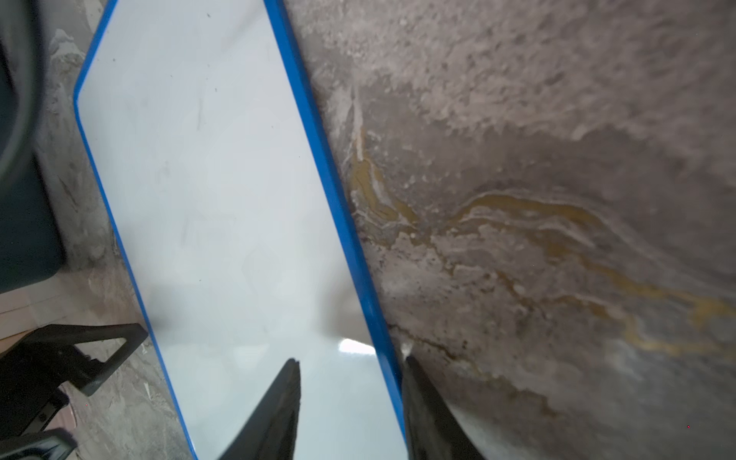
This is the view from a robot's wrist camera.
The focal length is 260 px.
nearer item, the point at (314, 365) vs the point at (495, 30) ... the point at (495, 30)
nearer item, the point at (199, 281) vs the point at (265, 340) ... the point at (265, 340)
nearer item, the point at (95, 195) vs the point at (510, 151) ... the point at (510, 151)
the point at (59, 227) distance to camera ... 30.1 cm
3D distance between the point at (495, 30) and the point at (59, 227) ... 45.1 cm
